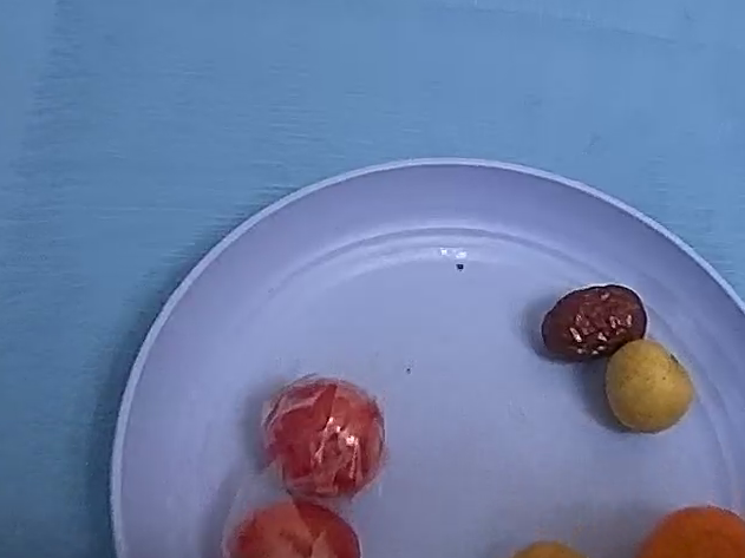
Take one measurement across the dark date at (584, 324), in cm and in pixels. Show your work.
Actual size ≈ 3.2 cm
Edges: (541, 335), (644, 310)
Size in pixels = √((644 - 541)² + (335 - 310)²) = 106 px
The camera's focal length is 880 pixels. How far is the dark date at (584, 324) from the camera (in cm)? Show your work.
Depth = focal length × actual size / size in pixels = 880 × 3.2 / 106 = 26.6 cm
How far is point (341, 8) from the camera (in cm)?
31.8
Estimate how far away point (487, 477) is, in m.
0.24
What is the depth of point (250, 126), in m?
0.29
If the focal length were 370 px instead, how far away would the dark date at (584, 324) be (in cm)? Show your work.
Depth = focal length × actual size / size in pixels = 370 × 3.2 / 106 = 11.2 cm
